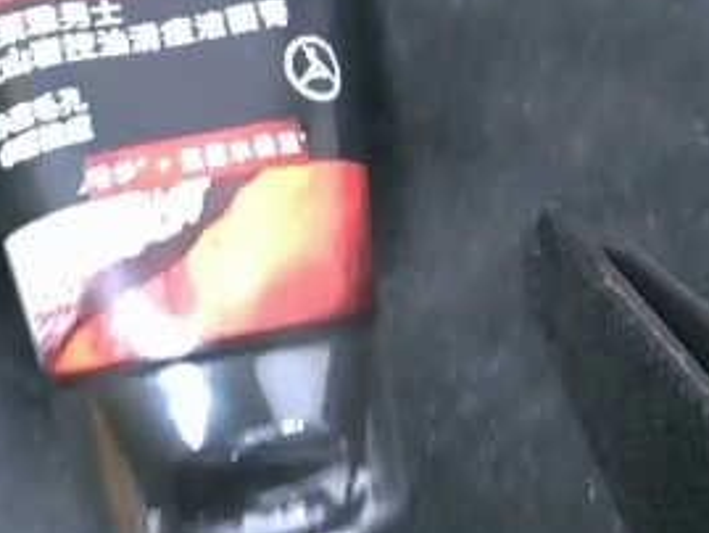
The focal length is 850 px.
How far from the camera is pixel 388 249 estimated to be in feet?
0.51

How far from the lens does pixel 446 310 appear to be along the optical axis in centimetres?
15.9

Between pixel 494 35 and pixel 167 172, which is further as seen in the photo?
pixel 494 35

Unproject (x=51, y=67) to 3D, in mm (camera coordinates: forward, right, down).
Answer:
(104, -38, -26)

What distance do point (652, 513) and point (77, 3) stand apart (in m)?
0.09

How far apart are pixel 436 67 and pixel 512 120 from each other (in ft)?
0.05

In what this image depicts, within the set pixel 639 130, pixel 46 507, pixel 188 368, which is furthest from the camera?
pixel 639 130

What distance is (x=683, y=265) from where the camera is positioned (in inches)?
6.78

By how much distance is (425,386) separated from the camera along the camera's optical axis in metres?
0.16

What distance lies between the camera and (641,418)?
0.10m

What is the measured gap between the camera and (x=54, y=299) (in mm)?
104

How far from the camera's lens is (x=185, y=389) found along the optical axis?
0.10 meters

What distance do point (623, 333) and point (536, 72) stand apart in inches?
2.65

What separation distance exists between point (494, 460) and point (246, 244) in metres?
0.08

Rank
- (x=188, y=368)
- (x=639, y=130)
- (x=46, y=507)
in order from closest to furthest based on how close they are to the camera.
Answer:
(x=188, y=368)
(x=46, y=507)
(x=639, y=130)

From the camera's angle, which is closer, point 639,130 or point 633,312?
point 633,312

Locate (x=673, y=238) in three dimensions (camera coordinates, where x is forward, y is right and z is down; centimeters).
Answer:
(17.1, 5.5, -0.5)

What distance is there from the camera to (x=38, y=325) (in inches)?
4.22

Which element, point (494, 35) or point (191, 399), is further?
point (494, 35)

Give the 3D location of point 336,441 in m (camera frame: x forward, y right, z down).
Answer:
(0.109, -0.003, 0.022)

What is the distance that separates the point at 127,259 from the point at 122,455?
0.080ft

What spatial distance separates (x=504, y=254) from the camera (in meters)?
0.16
